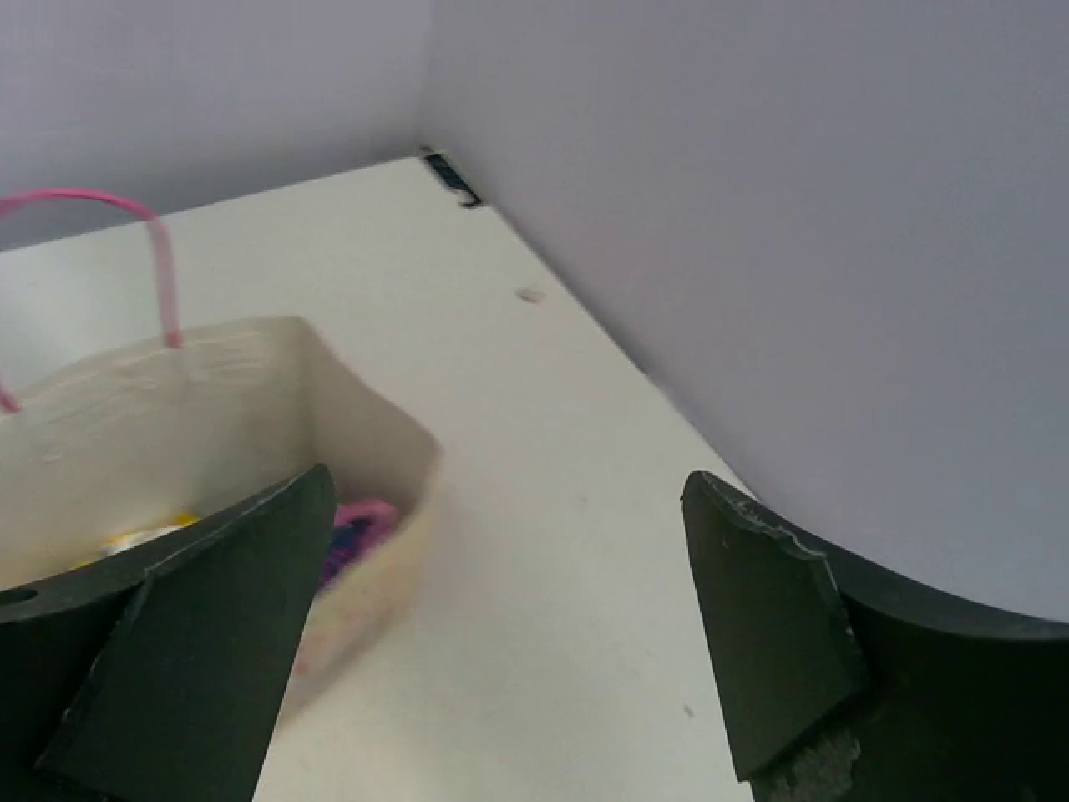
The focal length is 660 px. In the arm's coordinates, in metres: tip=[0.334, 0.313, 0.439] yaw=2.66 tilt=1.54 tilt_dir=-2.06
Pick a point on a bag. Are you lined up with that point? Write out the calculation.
Bag: at (199, 401)
Spot straight below the gripper: (374, 770)
Error right in the picture ≈ -0.131 m
Error up in the picture ≈ 0.141 m
Picture right, in the arm's axes = (cos(yaw), sin(yaw)) = (cos(2.66), sin(2.66)) = (-0.886, 0.463)
Picture up, in the arm's axes = (-sin(yaw), cos(yaw)) = (-0.463, -0.886)
Move = error right × picture right + error up × picture up = -0.131 × (-0.886, 0.463) + 0.141 × (-0.463, -0.886) = (0.051, -0.186) m
Target = tip + move = (0.334, 0.313) + (0.051, -0.186) = (0.385, 0.127) m
Length of the move = √(0.051² + (-0.186)²) = 0.193 m
Lined up (within 0.02 m)? 0.193 ≥ 0.02, so no
